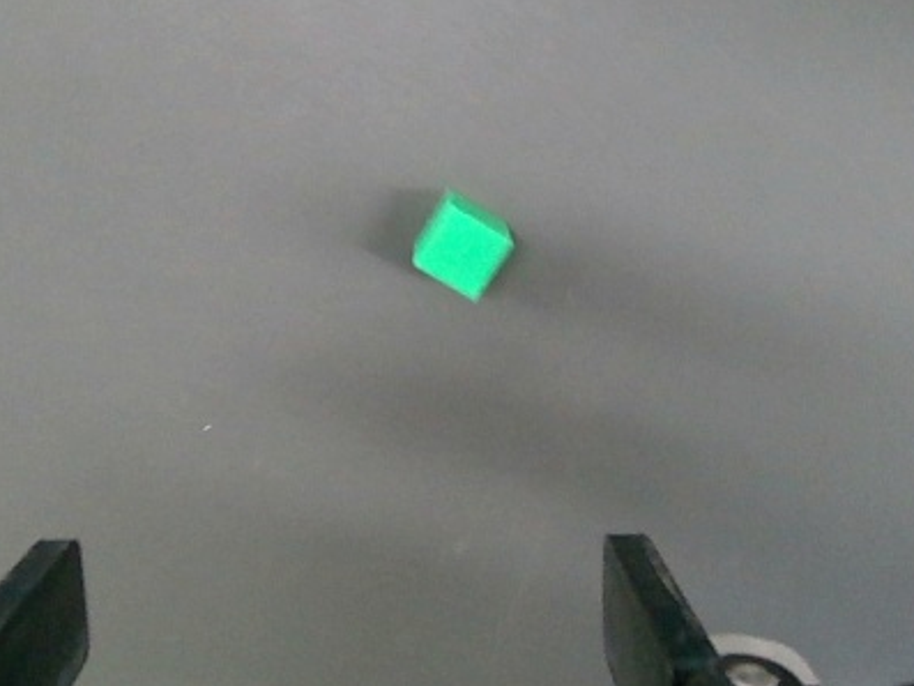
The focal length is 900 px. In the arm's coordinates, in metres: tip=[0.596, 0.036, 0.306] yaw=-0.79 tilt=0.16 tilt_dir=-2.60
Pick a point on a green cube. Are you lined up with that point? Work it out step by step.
Green cube: at (463, 245)
Spot straight below the gripper: (405, 235)
Gap right in the image ≈ 0.029 m
Gap up in the image ≈ -0.001 m
Image right, in the arm's axes = (cos(yaw), sin(yaw)) = (cos(-0.79), sin(-0.79)) = (0.704, -0.710)
Image up, in the arm's axes = (-sin(yaw), cos(yaw)) = (0.710, 0.704)
Move = gap right × image right + gap up × image up = 0.029 × (0.704, -0.710) + (-0.001) × (0.710, 0.704) = (0.020, -0.021) m
Goal = tip + move = (0.596, 0.036) + (0.020, -0.021) = (0.616, 0.015) m
Length of the move = √(0.020² + (-0.021)²) = 0.029 m
Lined up (within 0.02 m)? 0.029 ≥ 0.02, so no
